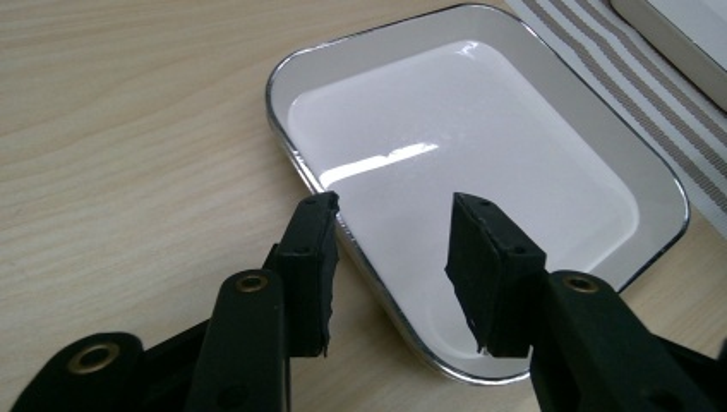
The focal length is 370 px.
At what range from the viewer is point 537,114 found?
0.202m

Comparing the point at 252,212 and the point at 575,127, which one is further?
the point at 575,127

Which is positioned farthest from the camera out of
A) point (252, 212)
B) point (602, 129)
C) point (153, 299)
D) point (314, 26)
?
point (314, 26)

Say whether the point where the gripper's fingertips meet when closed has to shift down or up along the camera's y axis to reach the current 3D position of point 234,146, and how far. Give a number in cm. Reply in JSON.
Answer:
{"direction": "up", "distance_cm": 3.4}

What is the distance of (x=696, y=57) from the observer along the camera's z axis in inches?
9.38

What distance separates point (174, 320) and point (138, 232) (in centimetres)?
3.7

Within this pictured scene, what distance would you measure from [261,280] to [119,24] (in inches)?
7.27

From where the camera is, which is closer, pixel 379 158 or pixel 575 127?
pixel 379 158

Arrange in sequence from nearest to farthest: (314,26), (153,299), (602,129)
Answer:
(153,299), (602,129), (314,26)

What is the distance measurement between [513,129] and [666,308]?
10.7cm

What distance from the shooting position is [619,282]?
148 millimetres

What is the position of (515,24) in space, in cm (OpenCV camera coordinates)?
(8.2, -9.8, 20.1)

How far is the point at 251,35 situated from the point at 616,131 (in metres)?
0.192

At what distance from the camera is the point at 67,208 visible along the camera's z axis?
0.139m

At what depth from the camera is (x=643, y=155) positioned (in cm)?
17.6

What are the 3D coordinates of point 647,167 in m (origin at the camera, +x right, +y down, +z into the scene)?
(0.135, -0.018, 0.176)

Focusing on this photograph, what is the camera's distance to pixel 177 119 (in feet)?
0.540

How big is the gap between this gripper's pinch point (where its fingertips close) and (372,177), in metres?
0.056

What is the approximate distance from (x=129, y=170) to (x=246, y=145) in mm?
47

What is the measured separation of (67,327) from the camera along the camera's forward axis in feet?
0.400

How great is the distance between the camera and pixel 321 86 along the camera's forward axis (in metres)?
0.182

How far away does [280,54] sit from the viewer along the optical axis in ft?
0.634

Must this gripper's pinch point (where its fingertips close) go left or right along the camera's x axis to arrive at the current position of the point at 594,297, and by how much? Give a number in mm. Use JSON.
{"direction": "right", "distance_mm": 29}

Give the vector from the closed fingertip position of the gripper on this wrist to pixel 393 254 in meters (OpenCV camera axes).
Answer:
(0.002, 0.012, 0.036)

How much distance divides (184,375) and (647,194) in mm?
205

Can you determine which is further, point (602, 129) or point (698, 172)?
point (698, 172)

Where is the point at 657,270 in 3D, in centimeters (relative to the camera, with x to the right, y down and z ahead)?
(14.0, 3.0, 17.5)
